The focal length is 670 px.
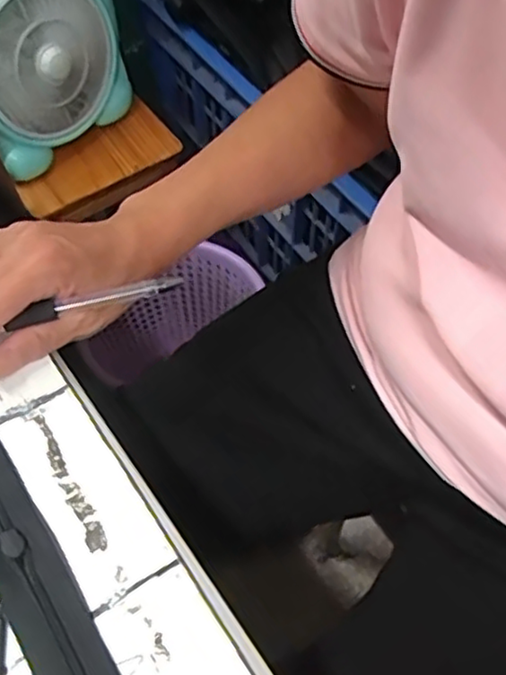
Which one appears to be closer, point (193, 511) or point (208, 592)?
point (208, 592)

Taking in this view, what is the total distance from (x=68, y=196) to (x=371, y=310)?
1.824ft

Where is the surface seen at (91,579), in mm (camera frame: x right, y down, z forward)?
(-76, 113, 312)

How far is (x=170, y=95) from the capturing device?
3.485 feet

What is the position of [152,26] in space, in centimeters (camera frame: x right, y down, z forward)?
(-14.7, -45.6, 98.9)

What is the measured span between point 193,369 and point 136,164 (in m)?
0.471

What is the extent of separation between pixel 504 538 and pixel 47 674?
30.0 centimetres

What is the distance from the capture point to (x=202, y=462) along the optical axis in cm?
48.9

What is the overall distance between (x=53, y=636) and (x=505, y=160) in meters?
0.282

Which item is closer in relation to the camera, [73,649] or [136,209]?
[73,649]

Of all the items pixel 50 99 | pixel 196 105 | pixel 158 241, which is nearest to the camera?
pixel 158 241

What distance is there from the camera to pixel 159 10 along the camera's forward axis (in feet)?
3.398

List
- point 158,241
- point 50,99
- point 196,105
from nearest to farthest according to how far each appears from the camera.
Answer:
point 158,241, point 50,99, point 196,105

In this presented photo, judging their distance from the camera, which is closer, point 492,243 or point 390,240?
point 492,243

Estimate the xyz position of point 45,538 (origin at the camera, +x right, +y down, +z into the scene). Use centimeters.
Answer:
(-10.0, 9.6, 32.0)

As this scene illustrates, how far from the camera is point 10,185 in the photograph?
868mm

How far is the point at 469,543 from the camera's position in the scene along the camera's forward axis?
467mm

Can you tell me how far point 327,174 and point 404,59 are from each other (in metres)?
0.185

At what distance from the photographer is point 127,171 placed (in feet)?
2.919

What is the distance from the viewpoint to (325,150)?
454 mm

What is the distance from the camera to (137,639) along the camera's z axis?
0.298m

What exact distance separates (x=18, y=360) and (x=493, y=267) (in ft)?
0.809

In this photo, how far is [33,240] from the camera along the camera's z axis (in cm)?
35.6
